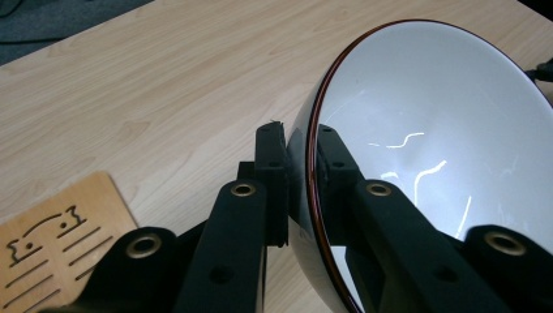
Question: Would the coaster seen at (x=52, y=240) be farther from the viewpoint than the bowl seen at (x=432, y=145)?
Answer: Yep.

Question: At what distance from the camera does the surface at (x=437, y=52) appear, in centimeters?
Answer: 14.4 centimeters.

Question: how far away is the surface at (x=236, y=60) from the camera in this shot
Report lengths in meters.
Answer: 0.368 meters.

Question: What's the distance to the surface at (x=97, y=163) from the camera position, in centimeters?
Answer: 30.1 centimeters.

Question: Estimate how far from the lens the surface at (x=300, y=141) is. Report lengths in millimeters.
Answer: 97 millimeters.

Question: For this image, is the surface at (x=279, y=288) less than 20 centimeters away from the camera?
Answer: Nope.

